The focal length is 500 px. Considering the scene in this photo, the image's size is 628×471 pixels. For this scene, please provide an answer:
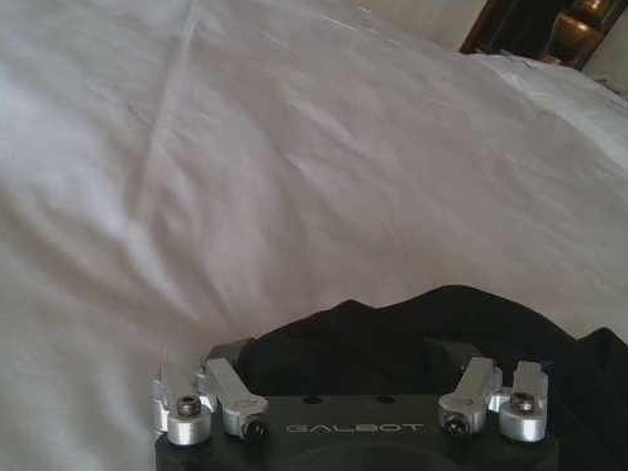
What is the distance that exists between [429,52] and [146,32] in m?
0.826

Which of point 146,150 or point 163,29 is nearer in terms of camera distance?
point 146,150

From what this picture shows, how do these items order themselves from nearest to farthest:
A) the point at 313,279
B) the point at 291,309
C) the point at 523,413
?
the point at 523,413 → the point at 291,309 → the point at 313,279

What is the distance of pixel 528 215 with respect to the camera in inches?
19.11

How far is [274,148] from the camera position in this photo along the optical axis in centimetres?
35.2

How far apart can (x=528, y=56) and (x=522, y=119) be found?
280.1cm

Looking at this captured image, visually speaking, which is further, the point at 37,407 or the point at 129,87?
the point at 129,87

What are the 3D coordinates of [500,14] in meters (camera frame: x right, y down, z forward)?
(1.212, -1.435, 3.233)

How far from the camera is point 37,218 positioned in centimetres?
20.4

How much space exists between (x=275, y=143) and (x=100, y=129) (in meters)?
0.124

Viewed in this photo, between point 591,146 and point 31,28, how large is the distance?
38.99 inches

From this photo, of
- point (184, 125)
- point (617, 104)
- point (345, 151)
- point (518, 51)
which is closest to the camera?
point (184, 125)

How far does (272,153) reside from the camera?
34.3cm

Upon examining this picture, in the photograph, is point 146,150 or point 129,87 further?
point 129,87

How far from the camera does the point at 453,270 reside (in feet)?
1.136

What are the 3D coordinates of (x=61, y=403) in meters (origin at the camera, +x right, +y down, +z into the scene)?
(-0.075, 0.050, 0.147)

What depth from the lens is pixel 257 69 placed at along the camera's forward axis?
1.572 feet

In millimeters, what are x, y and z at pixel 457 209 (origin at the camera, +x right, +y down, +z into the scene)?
(121, -22, 421)

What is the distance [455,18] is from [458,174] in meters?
3.304

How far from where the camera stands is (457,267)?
1.155 ft

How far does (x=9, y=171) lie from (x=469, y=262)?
29.1cm

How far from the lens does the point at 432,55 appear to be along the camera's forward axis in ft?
3.528

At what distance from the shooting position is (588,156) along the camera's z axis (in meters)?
0.885
